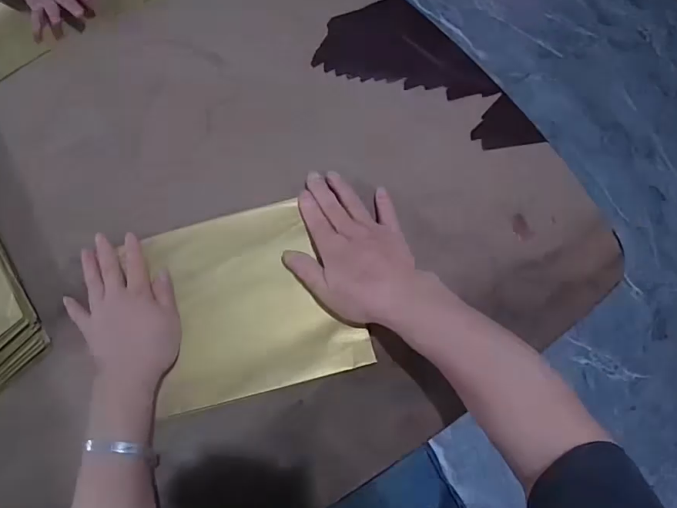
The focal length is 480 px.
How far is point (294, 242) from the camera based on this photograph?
0.443m

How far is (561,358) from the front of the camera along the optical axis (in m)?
0.957

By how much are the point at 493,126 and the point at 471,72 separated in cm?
8.0

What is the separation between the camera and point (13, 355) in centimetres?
37.3

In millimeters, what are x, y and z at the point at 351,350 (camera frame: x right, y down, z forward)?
(12, 84, 411)

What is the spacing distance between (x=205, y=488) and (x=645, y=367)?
101.6 cm

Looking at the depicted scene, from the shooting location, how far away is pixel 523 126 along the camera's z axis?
0.526m

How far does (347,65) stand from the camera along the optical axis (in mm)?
531

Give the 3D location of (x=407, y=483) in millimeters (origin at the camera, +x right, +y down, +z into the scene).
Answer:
(72, 221, 422)

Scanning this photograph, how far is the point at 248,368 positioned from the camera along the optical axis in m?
0.395

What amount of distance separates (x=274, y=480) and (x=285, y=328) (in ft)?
0.440

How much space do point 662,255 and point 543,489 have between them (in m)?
1.053

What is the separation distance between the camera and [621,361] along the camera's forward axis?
0.935 m

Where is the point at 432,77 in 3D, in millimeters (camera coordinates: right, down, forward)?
(114, -213, 532)

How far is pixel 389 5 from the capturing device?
568 mm

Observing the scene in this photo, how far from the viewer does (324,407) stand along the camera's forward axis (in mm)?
392

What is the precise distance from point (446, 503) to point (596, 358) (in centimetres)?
70.1
